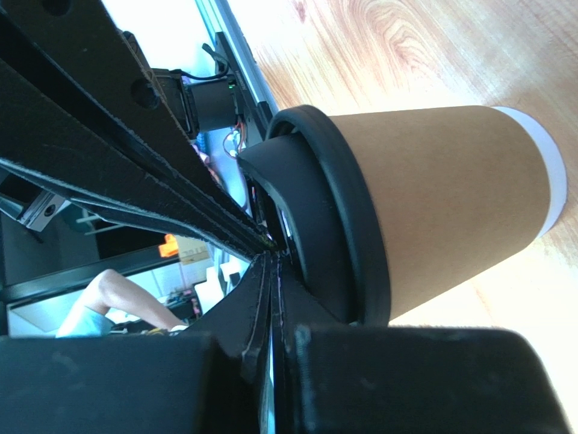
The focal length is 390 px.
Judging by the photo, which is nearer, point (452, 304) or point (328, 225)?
point (328, 225)

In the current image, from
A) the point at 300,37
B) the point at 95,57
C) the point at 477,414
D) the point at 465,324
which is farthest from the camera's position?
the point at 300,37

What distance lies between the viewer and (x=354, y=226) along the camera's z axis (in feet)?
0.354

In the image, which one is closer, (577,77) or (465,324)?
(577,77)

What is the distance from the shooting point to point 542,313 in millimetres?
171

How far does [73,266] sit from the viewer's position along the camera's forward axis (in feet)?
14.622

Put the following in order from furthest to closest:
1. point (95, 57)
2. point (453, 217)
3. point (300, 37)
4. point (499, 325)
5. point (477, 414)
point (300, 37), point (499, 325), point (453, 217), point (95, 57), point (477, 414)

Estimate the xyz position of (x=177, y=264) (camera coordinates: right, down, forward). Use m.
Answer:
(-1.241, 0.531, 4.264)

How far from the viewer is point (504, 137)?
0.464 ft

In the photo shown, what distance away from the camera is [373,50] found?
0.233m

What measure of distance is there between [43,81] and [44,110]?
0.010 meters

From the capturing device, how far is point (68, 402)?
0.030m

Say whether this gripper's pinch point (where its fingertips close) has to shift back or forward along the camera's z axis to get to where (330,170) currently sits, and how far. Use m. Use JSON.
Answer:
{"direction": "back", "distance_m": 0.037}

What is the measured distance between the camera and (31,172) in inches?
3.82

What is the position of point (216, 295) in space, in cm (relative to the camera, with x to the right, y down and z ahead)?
(-21.3, 22.8, 112.8)

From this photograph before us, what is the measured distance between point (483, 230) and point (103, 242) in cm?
503.5

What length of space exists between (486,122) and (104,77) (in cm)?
13.0

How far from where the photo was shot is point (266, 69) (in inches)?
16.09

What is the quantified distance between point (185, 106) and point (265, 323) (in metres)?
0.438

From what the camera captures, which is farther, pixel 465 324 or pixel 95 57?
pixel 465 324

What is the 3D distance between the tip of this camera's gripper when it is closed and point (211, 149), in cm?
45.9

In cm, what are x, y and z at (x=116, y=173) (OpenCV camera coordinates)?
(-5.1, -1.3, 11.3)

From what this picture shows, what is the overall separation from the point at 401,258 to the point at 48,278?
4862 millimetres

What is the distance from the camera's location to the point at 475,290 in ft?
0.675

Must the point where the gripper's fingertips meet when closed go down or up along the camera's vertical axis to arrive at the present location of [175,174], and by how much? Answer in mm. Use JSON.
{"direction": "up", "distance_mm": 30}

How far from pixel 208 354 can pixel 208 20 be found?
632 millimetres

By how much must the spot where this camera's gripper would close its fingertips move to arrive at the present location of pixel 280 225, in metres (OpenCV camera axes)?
(0.003, -0.014, -0.005)
